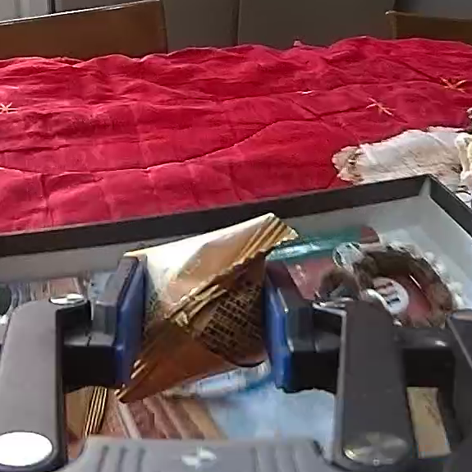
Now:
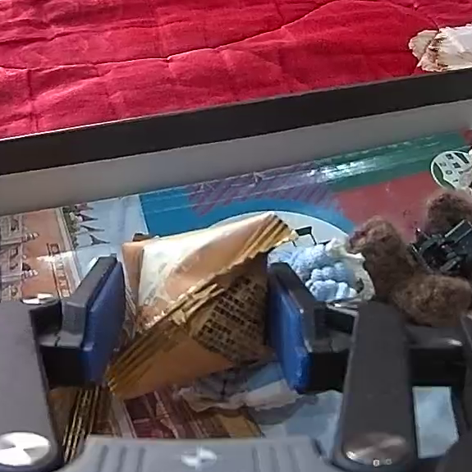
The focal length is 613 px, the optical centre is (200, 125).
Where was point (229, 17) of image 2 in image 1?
[194, 136]
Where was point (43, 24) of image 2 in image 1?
[49, 135]
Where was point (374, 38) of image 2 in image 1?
[305, 155]
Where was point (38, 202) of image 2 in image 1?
[60, 273]
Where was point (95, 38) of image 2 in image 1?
[91, 150]
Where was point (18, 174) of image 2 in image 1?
[48, 252]
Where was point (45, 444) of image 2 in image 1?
on the gripper
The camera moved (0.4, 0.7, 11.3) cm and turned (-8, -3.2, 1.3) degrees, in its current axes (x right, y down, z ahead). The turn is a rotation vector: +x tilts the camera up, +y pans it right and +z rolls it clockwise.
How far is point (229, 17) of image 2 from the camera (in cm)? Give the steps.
Same point in image 1: (194, 136)
Lens distortion: small
With the camera's turn undone = (194, 136) rotated by (8, 3.2, -1.3) degrees = (228, 50)
Parallax in y = 50 − 17 = 33 px
Pixels from centre = 50 − 125 = -75 px
Depth = (focal length × move down − pixels from centre × move ahead) ÷ parallax = (613 × 0.7 − (-75) × 11.3) ÷ 33 = (429.1 − (-847.5)) ÷ 33 = 1276.6 ÷ 33 = 38.7 cm
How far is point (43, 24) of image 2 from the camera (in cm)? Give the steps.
Same point in image 1: (49, 135)
Lens distortion: too large to triangulate
Depth by eye ≈ 37.9 cm
